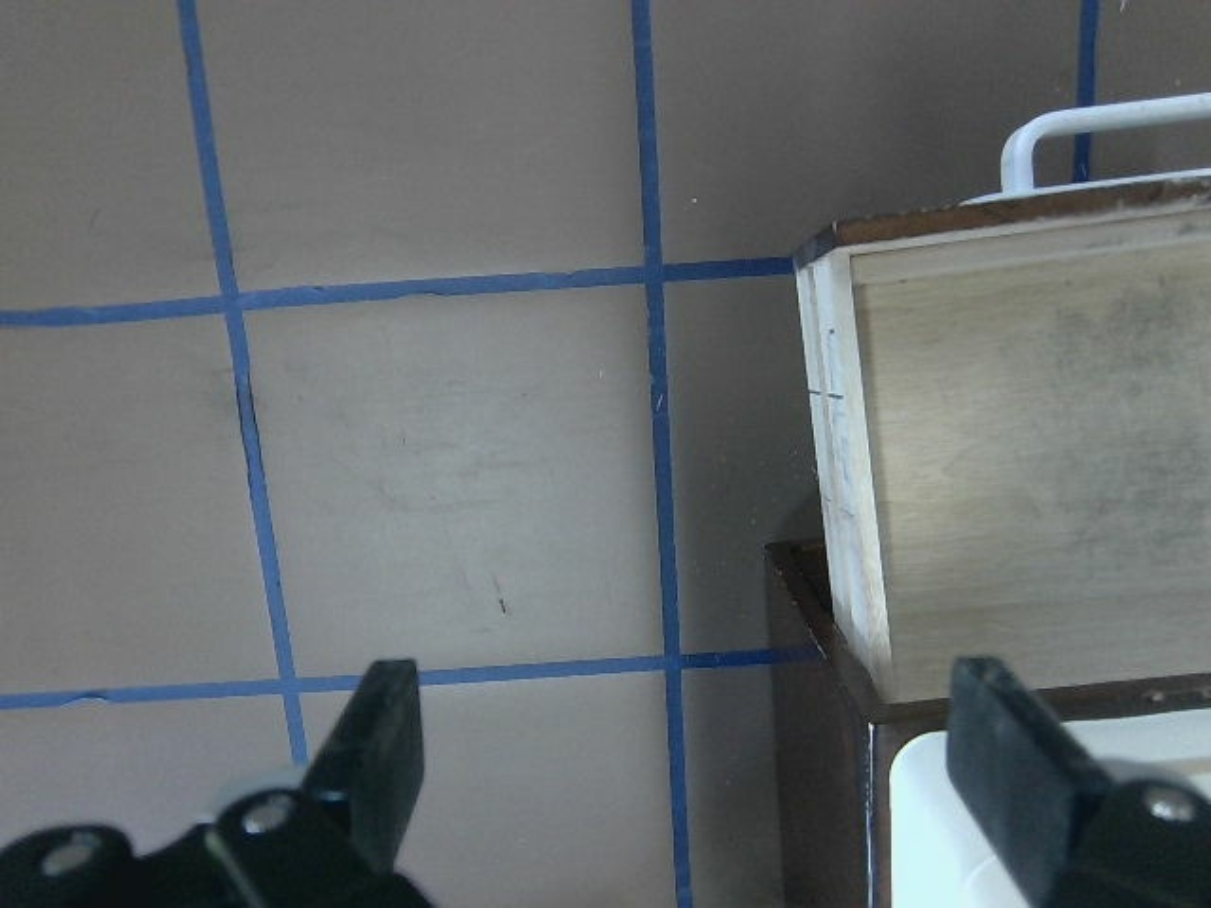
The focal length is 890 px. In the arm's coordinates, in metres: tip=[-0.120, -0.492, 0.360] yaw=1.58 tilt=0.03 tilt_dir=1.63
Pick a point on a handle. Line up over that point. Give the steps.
Handle: at (1158, 112)
Spot straight below the gripper: (638, 391)
Gap right in the picture ≈ 0.205 m
Gap up in the picture ≈ 0.126 m
Picture right, in the arm's axes = (cos(yaw), sin(yaw)) = (cos(1.58), sin(1.58)) = (-0.009, 1.000)
Picture up, in the arm's axes = (-sin(yaw), cos(yaw)) = (-1.000, -0.009)
Move = gap right * picture right + gap up * picture up = 0.205 * (-0.009, 1.000) + 0.126 * (-1.000, -0.009) = (-0.128, 0.204) m
New position = tip + move = (-0.120, -0.492) + (-0.128, 0.204) = (-0.248, -0.288) m
Length of the move = sqrt((-0.128)^2 + 0.204^2) = 0.241 m
Already lined up (within 0.02 m)? 0.241 >= 0.02, so no
